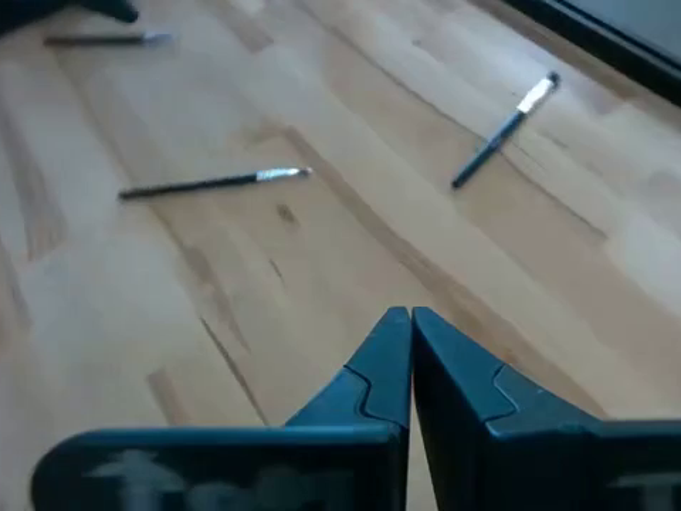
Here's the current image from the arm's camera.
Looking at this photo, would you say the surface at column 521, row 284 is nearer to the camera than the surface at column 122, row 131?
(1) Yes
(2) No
1
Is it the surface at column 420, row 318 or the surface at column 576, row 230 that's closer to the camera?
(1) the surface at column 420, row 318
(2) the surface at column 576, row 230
1
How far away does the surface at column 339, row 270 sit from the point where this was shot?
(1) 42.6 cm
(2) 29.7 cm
2
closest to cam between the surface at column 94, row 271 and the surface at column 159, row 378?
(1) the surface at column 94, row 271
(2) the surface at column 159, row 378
2
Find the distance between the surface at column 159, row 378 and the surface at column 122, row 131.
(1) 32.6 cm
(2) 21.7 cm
2
